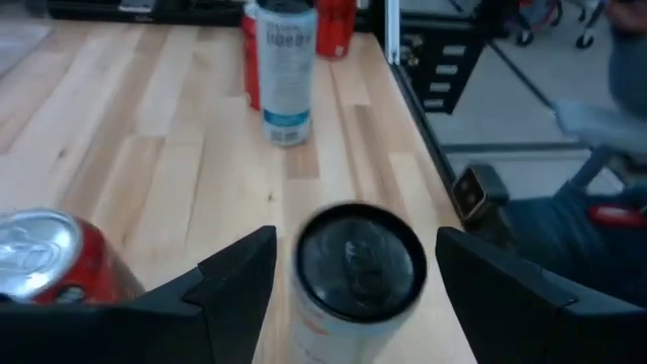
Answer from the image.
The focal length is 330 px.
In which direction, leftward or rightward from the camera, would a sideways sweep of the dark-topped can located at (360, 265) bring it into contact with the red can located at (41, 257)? leftward
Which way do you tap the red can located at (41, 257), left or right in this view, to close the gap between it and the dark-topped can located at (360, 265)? right
